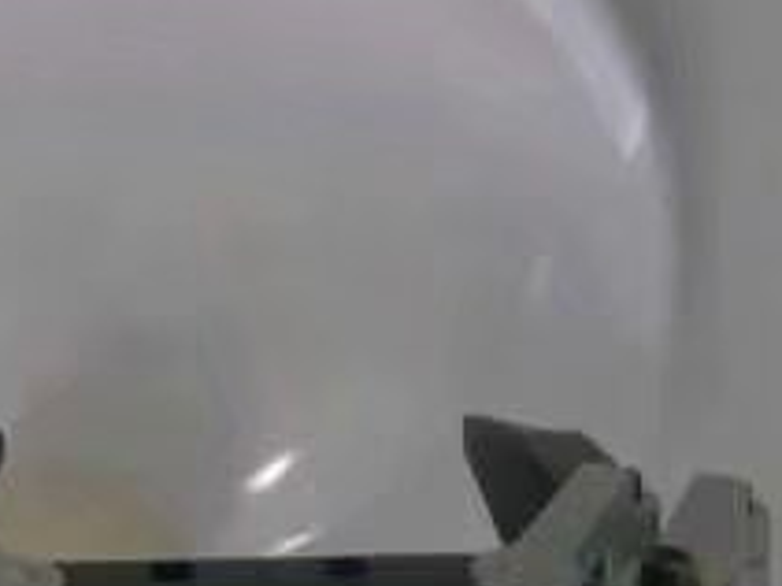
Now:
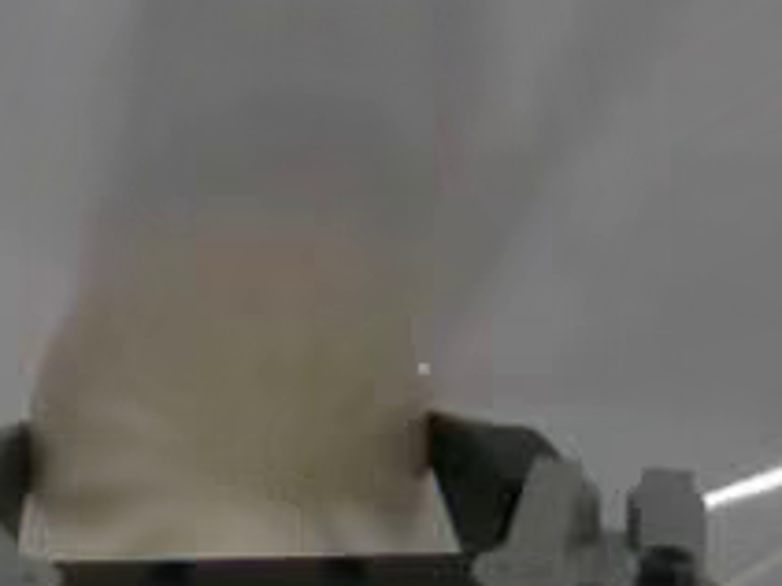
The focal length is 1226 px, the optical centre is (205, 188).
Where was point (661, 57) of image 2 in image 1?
[342, 415]
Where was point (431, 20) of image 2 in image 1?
[209, 368]
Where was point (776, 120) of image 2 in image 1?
[405, 466]
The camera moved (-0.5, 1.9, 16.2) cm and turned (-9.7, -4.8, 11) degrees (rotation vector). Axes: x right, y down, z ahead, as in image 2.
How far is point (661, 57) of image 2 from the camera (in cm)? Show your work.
Same point in image 1: (342, 415)
Lens distortion: small
Without the rotation = (342, 415) rotated by (9.7, 4.8, -11) degrees = (465, 168)
Shift in x = 465 - 661 = -196 px
Pixels from centre = 465 - 205 = 260 px
Depth = (focal length * move right - pixels from centre * move ahead) / shift = (1226 * (-0.5) - 260 * 16.2) / (-196) = (-613 - 4212) / (-196) = -4825 / (-196) = 24.6 cm
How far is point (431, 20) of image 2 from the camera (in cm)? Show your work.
Same point in image 1: (209, 368)
Lens distortion: small
Without the rotation = (209, 368) rotated by (9.7, 4.8, -11) degrees = (325, 147)
Shift in y = 147 - 20 = 127 px
Pixels from centre = 147 - 188 = -41 px
Depth = (focal length * move down - pixels from centre * move ahead) / shift = (1226 * 1.9 - (-41) * 16.2) / 127 = (2329.4 - (-664.2)) / 127 = 2993.6 / 127 = 23.6 cm
